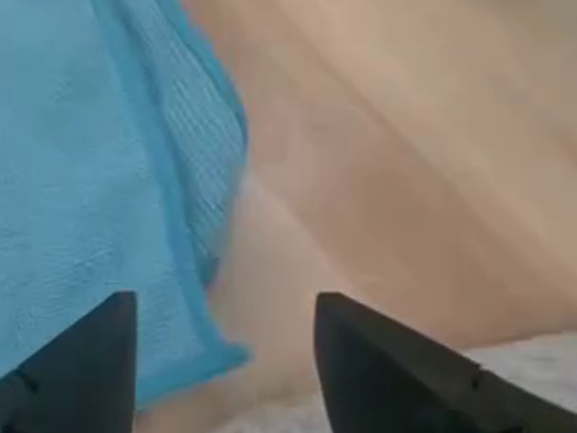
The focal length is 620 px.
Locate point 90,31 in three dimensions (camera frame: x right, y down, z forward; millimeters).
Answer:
(-56, -53, 168)

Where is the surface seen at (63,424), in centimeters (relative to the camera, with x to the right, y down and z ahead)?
(-2.2, 2.1, 5.8)

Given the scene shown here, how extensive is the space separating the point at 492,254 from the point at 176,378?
3.33 inches

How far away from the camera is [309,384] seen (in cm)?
15.6

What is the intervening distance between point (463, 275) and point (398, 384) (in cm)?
9.1

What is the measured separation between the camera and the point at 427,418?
0.073 meters

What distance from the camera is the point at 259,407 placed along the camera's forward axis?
154 mm

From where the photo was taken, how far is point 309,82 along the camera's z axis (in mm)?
171

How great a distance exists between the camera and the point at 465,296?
0.164 metres

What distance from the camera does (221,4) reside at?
0.173 m

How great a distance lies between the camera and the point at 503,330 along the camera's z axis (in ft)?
0.536

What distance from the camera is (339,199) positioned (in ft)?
0.543

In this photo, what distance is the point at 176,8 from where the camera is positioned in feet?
0.560

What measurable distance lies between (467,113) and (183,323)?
0.092 m

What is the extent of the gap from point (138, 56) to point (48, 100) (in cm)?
2.8

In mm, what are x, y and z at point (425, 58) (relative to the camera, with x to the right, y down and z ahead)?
(35, -42, 175)

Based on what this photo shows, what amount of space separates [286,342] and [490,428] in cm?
9.5
